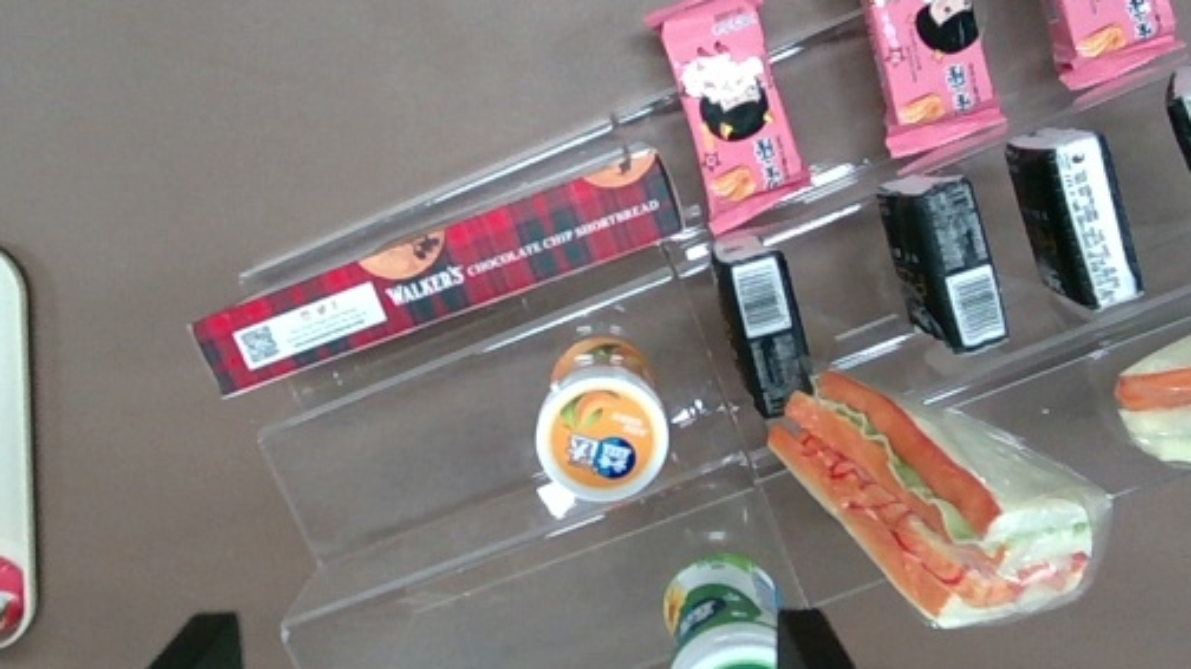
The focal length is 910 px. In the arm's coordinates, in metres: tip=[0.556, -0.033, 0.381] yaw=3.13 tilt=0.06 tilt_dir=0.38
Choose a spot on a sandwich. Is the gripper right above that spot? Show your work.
Sandwich: at (972, 523)
Where the gripper would land: (599, 301)
Error right in the picture ≈ 0.127 m
Error up in the picture ≈ -0.041 m
Picture right, in the arm's axes = (cos(yaw), sin(yaw)) = (cos(3.13), sin(3.13)) = (-1.000, 0.012)
Picture up, in the arm's axes = (-sin(yaw), cos(yaw)) = (-0.012, -1.000)
Move = error right · picture right + error up · picture up = 0.127 · (-1.000, 0.012) + (-0.041) · (-0.012, -1.000) = (-0.127, 0.043) m
Target = tip + move = (0.556, -0.033) + (-0.127, 0.043) = (0.429, 0.010) m
Distance to move = √((-0.127)² + 0.043²) = 0.134 m
Lined up (within 0.02 m)? 0.134 ≥ 0.02, so no
